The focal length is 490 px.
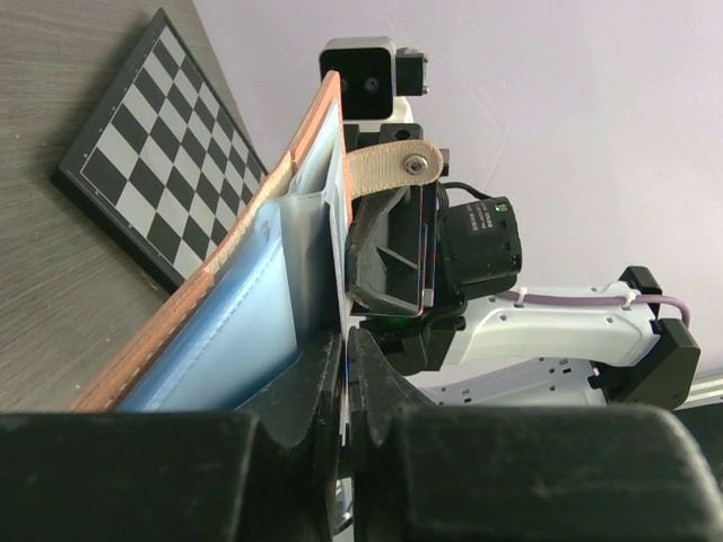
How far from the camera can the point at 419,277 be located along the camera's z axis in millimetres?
247

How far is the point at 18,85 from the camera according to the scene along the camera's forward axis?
1.117 ft

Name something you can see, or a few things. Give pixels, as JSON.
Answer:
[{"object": "thin pale credit card", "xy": [339, 303]}]

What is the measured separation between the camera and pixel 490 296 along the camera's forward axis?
1.297ft

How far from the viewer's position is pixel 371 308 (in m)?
0.221

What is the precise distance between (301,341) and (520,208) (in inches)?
27.49

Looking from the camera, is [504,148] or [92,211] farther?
[504,148]

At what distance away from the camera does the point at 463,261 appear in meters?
0.331

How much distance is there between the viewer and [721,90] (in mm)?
688

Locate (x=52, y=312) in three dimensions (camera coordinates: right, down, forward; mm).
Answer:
(-201, 27, 310)

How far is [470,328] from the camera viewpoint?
383mm

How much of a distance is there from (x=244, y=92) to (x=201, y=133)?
9.08 inches

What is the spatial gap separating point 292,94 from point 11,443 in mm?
762

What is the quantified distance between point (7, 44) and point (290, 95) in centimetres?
43.5

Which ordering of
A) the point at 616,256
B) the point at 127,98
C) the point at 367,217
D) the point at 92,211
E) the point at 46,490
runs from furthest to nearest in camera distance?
the point at 616,256
the point at 127,98
the point at 92,211
the point at 367,217
the point at 46,490

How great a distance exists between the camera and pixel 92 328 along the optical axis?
13.28 inches

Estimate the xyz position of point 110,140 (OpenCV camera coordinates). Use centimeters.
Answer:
(-20.3, -10.5, 38.6)

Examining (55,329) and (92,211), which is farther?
(92,211)
